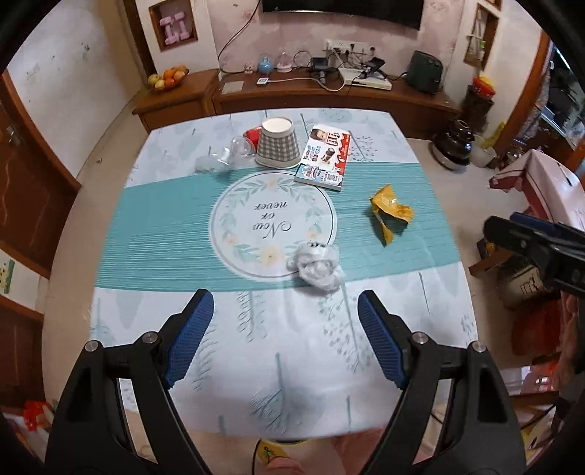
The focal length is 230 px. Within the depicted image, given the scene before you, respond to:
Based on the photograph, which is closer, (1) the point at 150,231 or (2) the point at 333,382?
(2) the point at 333,382

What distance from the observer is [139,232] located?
0.366m

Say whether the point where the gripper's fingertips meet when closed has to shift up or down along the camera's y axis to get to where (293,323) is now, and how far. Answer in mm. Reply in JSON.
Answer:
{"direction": "down", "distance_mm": 92}

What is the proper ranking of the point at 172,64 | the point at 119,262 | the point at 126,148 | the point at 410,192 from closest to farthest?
the point at 119,262, the point at 410,192, the point at 172,64, the point at 126,148

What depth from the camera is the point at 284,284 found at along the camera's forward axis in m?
0.319

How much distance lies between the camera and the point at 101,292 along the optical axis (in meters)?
0.305

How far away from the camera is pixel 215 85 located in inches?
50.24

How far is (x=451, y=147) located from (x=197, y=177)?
1810 millimetres

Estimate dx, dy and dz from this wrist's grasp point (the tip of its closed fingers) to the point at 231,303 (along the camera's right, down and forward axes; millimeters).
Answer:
(-80, 70, 175)

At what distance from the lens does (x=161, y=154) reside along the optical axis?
0.476 meters

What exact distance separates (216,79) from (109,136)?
1.863m

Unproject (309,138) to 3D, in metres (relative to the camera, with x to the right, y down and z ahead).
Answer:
(0.047, -0.197, 0.454)

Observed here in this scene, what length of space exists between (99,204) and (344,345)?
2077mm

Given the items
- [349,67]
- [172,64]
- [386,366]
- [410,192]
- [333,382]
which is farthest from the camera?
[349,67]

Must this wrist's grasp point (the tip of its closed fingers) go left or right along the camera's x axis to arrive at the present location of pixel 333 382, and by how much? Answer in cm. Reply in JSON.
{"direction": "right", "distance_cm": 6.2}

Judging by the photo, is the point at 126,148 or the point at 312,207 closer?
the point at 312,207

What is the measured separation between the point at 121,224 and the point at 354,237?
45.4cm

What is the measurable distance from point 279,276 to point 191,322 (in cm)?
24.0

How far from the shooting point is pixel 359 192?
15.73 inches

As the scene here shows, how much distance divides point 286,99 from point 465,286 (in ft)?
4.708

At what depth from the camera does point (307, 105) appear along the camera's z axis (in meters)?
1.356

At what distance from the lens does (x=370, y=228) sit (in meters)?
0.362

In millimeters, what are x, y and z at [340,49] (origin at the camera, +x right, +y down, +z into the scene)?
(421, -1444, 1333)

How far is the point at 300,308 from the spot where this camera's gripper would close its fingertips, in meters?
0.186

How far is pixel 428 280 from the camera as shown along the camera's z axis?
1.023ft

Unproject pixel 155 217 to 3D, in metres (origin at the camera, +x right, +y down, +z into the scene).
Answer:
(-0.252, -0.024, 0.382)

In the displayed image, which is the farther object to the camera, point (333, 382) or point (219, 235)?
point (219, 235)
